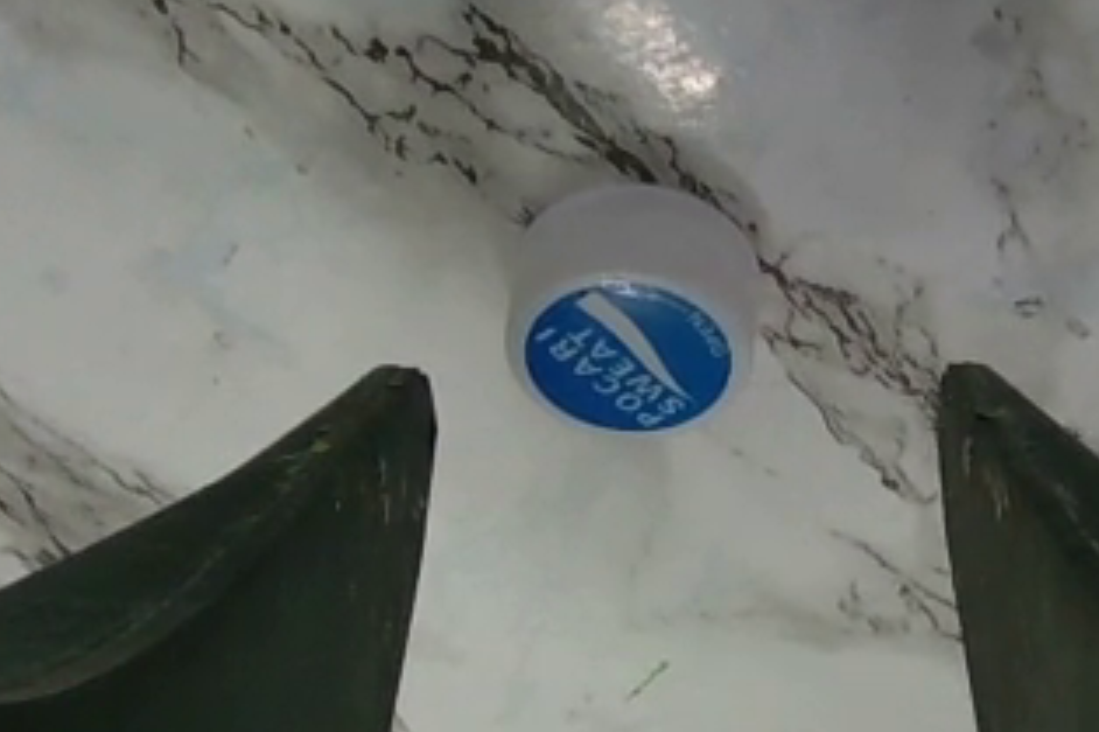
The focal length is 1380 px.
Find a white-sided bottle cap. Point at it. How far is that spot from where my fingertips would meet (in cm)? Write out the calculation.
Where the fingertips would meet: at (681, 392), depth ≈ 14.9 cm
White-sided bottle cap: at (638, 281), depth ≈ 15.6 cm
Forward = object depth - fingertip depth = 15.6 - 14.9 = 0.7 cm
Right of the fingertips ≈ -0.5 cm
Down from the fingertips ≈ -1.2 cm
Distance = √(forward² + right² + down²) = √(0.7² + (-0.5)² + (-1.2)²) = 1.5 cm
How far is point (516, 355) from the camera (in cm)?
16.3
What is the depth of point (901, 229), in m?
0.168
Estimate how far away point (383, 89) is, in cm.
15.7
